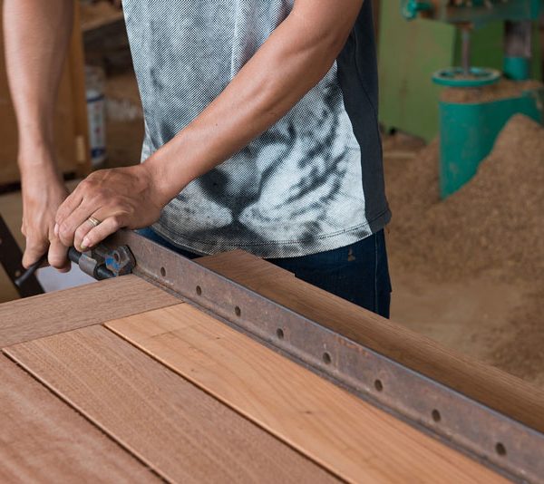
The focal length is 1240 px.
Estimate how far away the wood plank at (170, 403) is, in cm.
142.7
